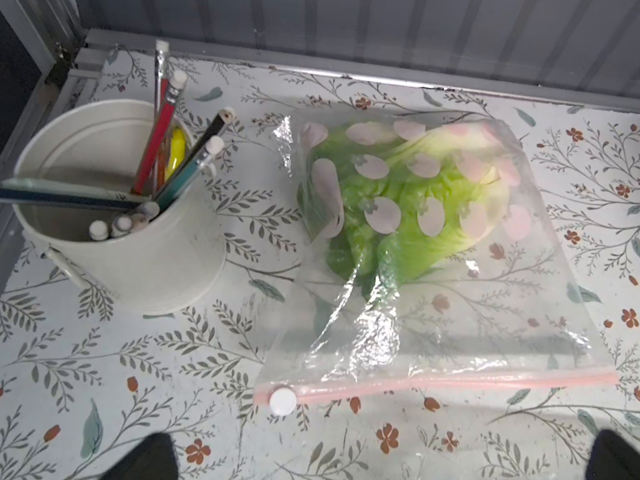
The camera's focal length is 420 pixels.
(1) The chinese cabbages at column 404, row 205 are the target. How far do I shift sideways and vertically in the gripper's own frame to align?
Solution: right: 0.017 m, down: 0.033 m
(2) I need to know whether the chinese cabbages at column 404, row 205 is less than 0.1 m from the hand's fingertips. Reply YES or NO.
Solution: NO
